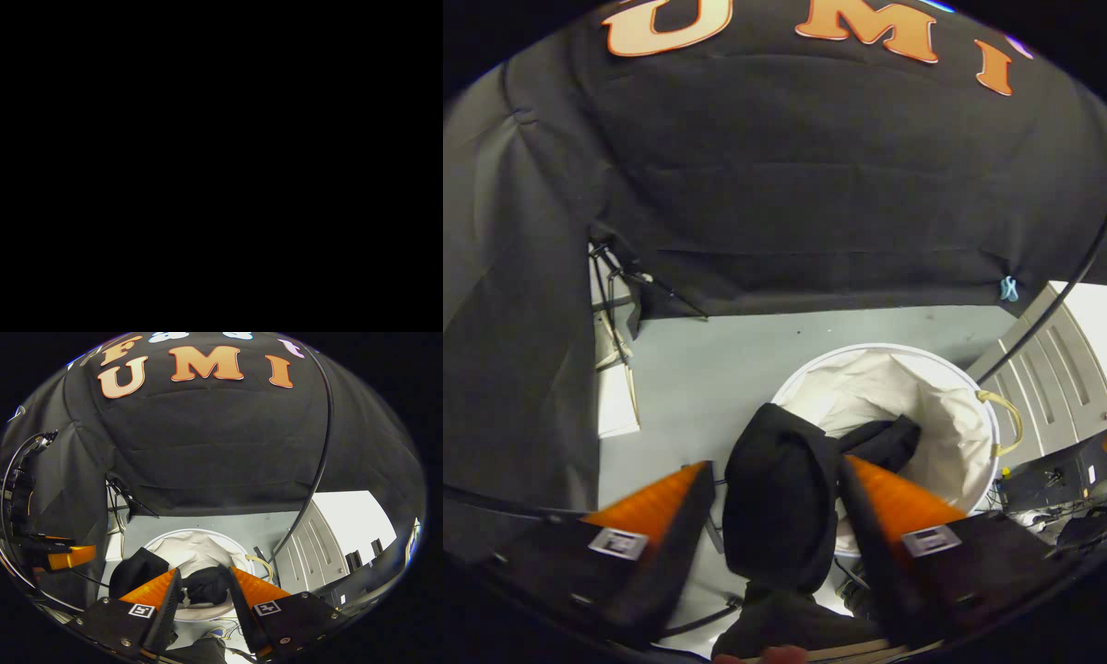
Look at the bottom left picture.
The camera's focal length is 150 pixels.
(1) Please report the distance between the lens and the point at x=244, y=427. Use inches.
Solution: 27.2
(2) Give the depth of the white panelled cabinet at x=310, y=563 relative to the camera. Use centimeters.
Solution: 45.7
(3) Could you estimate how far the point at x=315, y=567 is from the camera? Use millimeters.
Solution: 413
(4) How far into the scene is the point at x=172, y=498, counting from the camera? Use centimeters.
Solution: 101.0
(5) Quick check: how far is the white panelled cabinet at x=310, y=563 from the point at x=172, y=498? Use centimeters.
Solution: 95.1
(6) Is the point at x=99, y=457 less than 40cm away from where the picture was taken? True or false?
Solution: false
